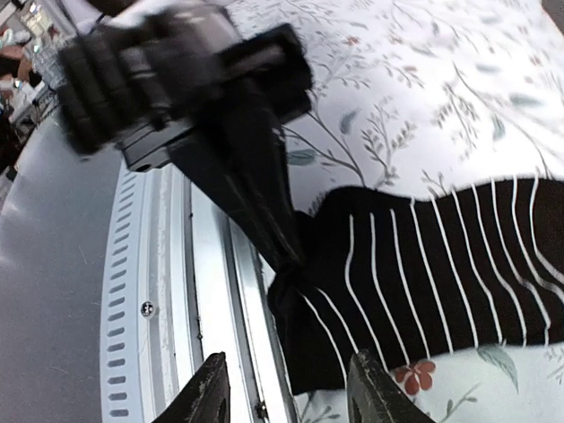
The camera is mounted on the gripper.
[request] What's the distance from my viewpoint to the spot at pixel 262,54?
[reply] 11.9 cm
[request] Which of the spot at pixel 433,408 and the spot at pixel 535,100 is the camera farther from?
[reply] the spot at pixel 535,100
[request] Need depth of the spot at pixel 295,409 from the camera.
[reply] 12.1 cm
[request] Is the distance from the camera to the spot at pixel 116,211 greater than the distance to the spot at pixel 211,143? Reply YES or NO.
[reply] YES
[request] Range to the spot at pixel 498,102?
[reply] 17.0 cm
